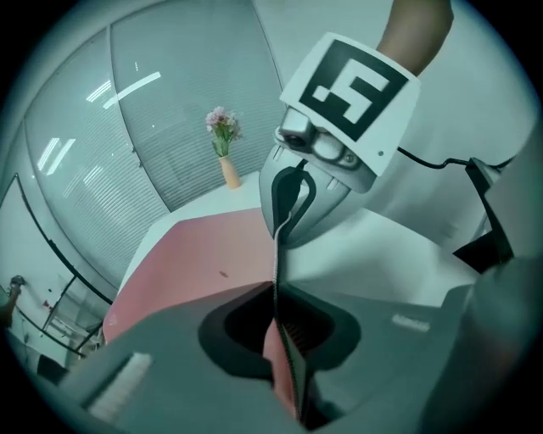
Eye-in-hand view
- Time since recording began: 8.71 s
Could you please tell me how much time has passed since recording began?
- 8.71 s
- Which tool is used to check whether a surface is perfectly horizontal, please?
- A spirit level
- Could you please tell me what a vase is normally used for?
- Holding flowers
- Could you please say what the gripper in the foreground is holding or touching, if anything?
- A thin, flat piece of pinkish material
- how far away is the flower vase at (226, 154) from the camera in this shot
Answer in a sentence.
- The z-distance from the camera to the flower vase at (226, 154) is 471 millimeters.
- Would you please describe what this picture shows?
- A fisheye view shows a gripper in the foreground at a white table with a pink covering, facing another gripper-like device with a black and white square marker, with a vase of flowers and window blinds behind.
- Would you say the spot at pixel (371, 249) is behind the spot at pixel (344, 171), depth-wise, from the camera's view?
- yes
